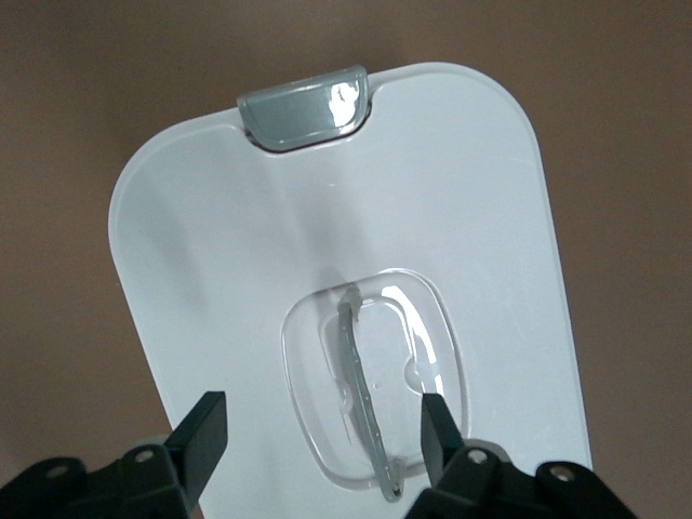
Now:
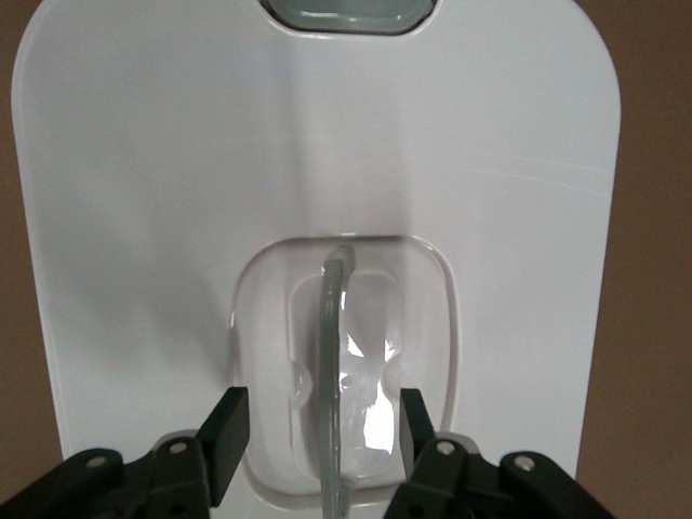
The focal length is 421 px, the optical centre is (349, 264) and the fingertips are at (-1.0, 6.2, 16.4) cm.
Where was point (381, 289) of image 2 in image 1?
[386, 311]
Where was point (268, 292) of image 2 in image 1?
[306, 333]
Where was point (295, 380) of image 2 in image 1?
[340, 392]
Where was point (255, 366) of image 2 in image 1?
[309, 388]
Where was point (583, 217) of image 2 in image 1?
[527, 229]
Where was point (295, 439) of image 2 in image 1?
[351, 436]
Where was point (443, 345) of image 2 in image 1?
[446, 343]
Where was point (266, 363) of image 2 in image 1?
[317, 385]
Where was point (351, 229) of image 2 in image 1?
[354, 276]
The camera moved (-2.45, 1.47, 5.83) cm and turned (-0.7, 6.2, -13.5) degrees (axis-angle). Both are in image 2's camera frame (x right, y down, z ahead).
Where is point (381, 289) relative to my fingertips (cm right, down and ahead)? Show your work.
Match in image 1: (386, 311)
Lens distortion: small
With the camera's turn undone = (386, 311) rotated by (0.7, -6.2, 13.5) degrees = (329, 308)
Shift in x = 329 - 381 = -52 px
Pixels from centre = 329 - 349 = -20 px
Depth = (focal length * move right - pixels from centre * move ahead) / shift = (421 * (-2.45) - (-20) * 5.83) / (-52) = (-1031.45 - (-116.6)) / (-52) = -914.85 / (-52) = 17.6 cm
Right of the camera = (x - centre x) * depth / focal length = (381 - 349) * 17.6 / 421 = 1.3 cm
Down from the camera = (y - centre y) * depth / focal length = (289 - 264) * 17.6 / 421 = 1.0 cm
Offset = (right, down, depth) - fingertips = (1.3, 1.0, 17.6) - (-1.0, 6.2, 16.4) = (2.3, -5.2, 1.2) cm
Between the fingers? no
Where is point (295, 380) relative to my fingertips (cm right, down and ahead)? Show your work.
Match in image 1: (340, 392)
Lens distortion: small
With the camera's turn undone = (340, 392) rotated by (0.7, -6.2, 13.5) degrees = (265, 377)
Shift in x = 265 - 295 = -30 px
Pixels from centre = 265 - 349 = -84 px
Depth = (focal length * move right - pixels from centre * move ahead) / shift = (421 * (-2.45) - (-84) * 5.83) / (-30) = (-1031.45 - (-489.72)) / (-30) = -541.73 / (-30) = 18.1 cm
Right of the camera = (x - centre x) * depth / focal length = (295 - 349) * 18.1 / 421 = -2.3 cm
Down from the camera = (y - centre y) * depth / focal length = (380 - 264) * 18.1 / 421 = 5.0 cm
Offset = (right, down, depth) - fingertips = (-2.3, 5.0, 18.1) - (-1.0, 6.2, 16.4) = (-1.3, -1.2, 1.7) cm
Between the fingers? no
